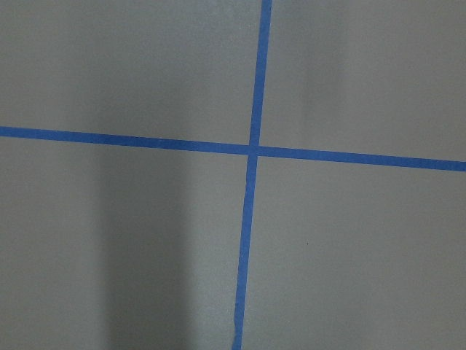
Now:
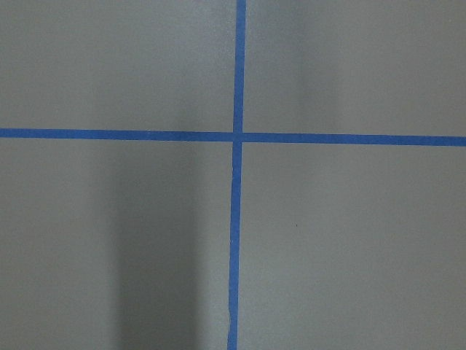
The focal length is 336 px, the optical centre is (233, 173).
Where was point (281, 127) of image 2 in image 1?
[299, 142]
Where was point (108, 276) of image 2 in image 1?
[113, 285]
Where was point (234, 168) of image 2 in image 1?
[247, 183]
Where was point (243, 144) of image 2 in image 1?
[259, 157]
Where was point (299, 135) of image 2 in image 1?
[317, 152]
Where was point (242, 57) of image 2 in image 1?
[263, 66]
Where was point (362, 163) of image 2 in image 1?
[379, 185]
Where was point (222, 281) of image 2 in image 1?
[229, 294]
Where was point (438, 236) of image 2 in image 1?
[446, 261]
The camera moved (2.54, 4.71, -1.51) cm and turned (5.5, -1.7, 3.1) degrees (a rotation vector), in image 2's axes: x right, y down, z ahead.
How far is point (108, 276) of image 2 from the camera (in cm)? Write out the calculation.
Same point in image 1: (113, 285)
Lens distortion: small
With the camera's turn undone = (113, 285) rotated by (-5.5, 1.7, -3.1) degrees = (127, 327)
Parallax in y = 327 − 276 = 51 px
Pixels from centre = 327 − 173 = 154 px
Depth = (focal length × move down − pixels from centre × move ahead) ÷ parallax = (336 × 4.71 − 154 × (-1.51)) ÷ 51 = (1582.56 − (-232.54)) ÷ 51 = 1815.1 ÷ 51 = 35.6 cm
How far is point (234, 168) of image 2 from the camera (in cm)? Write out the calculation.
Same point in image 1: (247, 183)
Lens distortion: small
With the camera's turn undone = (247, 183) rotated by (-5.5, 1.7, -3.1) degrees = (259, 214)
Parallax in y = 214 − 168 = 46 px
Pixels from centre = 214 − 173 = 41 px
Depth = (focal length × move down − pixels from centre × move ahead) ÷ parallax = (336 × 4.71 − 41 × (-1.51)) ÷ 46 = (1582.56 − (-61.91)) ÷ 46 = 1644.47 ÷ 46 = 35.7 cm
